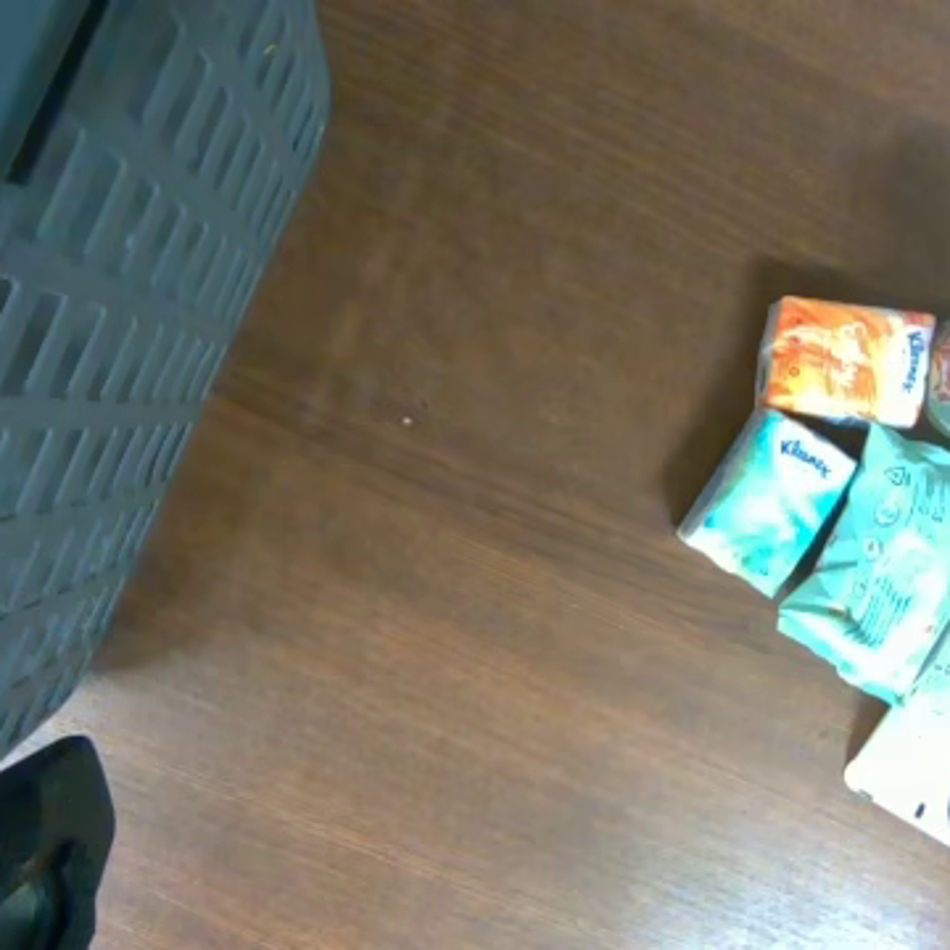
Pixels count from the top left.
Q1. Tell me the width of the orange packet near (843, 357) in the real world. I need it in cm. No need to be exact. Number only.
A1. 5

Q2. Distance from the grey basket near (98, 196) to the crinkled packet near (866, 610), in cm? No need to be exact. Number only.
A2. 33

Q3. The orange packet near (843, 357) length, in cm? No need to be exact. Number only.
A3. 8

